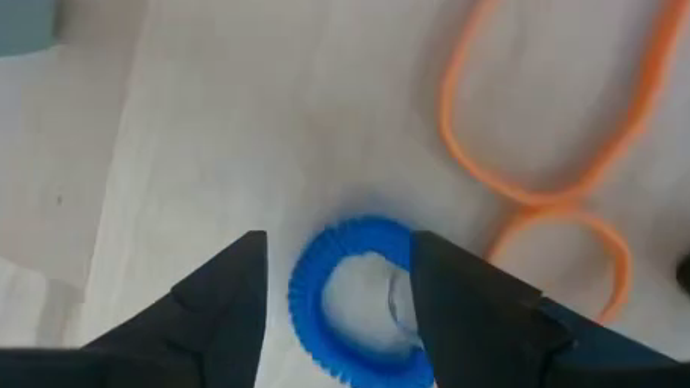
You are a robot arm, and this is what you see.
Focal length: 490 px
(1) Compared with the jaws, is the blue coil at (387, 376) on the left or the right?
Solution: Right for the blue coil at (387, 376).
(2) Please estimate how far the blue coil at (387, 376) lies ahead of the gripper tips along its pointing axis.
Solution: Still 16 mm.
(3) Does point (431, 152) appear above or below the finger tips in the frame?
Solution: In the frame, point (431, 152) is above the finger tips.
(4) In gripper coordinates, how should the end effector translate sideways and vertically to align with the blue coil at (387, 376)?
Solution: You'd move 17 mm right and 49 mm down.
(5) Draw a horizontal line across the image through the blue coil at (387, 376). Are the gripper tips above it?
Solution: Yes.
